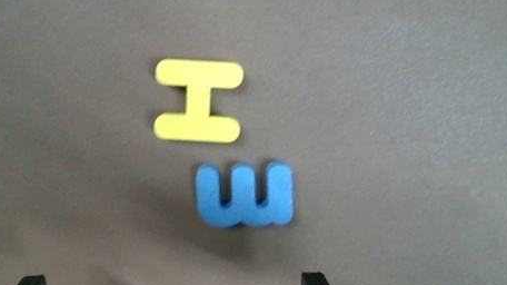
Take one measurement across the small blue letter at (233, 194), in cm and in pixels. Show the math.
Real size ≈ 3.8 cm
Edges: (196, 196), (293, 193)
Size in the image = √((293 − 196)² + (196 − 193)²) = 97 px
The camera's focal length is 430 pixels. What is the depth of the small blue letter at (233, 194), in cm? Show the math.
Depth = focal length × real size / size in the image = 430 × 3.8 / 97 = 16.8 cm
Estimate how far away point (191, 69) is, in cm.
16.0
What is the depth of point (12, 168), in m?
0.177
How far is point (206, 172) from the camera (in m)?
0.167
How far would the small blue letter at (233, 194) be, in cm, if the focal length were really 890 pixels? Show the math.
Depth = focal length × real size / size in the image = 890 × 3.8 / 97 = 34.9 cm
